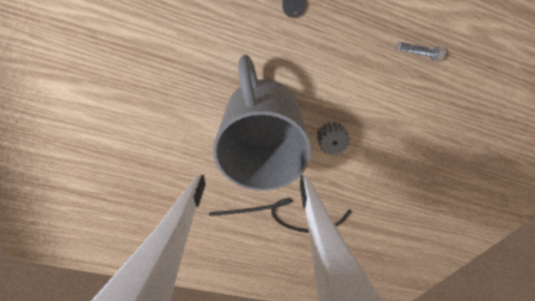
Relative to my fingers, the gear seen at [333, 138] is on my right.
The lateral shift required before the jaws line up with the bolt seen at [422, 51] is sixteen centimetres right.
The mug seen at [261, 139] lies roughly fifteen centimetres from the fingertips.
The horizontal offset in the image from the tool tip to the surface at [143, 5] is eleven centimetres left.
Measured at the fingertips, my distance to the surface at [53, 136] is thirty-one centimetres.
